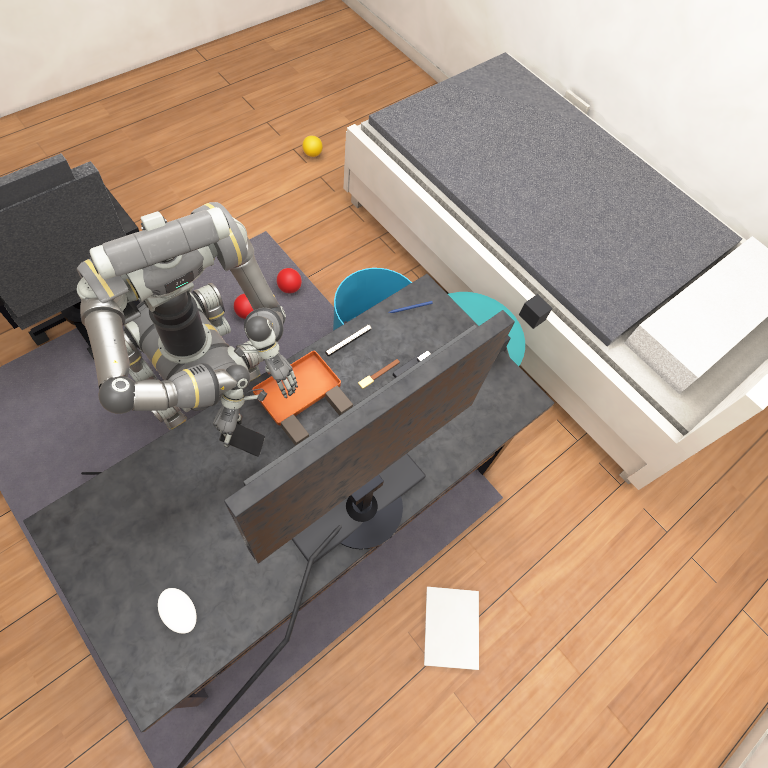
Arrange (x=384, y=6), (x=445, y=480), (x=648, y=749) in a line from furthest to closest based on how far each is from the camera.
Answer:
1. (x=384, y=6)
2. (x=648, y=749)
3. (x=445, y=480)

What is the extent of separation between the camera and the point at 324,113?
149.02 inches

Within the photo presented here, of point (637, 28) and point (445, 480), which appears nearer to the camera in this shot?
point (445, 480)

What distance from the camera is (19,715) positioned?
2.151 m

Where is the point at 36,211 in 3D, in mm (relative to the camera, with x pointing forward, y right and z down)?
(2031, -1188, -590)

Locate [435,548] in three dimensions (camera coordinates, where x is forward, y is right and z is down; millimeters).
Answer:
(2554, 221, 707)

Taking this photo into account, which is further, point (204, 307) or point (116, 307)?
point (204, 307)

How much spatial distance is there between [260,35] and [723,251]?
10.807ft

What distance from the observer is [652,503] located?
2763mm

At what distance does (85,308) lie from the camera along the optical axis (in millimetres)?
1560

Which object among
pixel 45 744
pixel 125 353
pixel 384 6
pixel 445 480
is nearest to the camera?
pixel 125 353

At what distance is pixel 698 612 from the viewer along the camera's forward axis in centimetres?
255.0

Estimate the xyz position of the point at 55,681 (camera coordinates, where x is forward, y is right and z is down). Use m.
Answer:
(2.211, -1.222, 1.107)

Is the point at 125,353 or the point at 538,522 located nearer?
the point at 125,353

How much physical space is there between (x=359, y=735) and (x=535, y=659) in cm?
75.4

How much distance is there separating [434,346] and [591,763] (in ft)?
5.537

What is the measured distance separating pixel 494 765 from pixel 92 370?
239.0 centimetres

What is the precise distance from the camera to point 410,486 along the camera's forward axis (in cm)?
189.9

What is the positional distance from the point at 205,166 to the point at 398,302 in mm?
1910

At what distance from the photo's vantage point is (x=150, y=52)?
3.797 m

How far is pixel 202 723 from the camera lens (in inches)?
85.72

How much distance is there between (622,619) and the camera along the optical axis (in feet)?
8.225

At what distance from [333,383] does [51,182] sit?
1.162 m
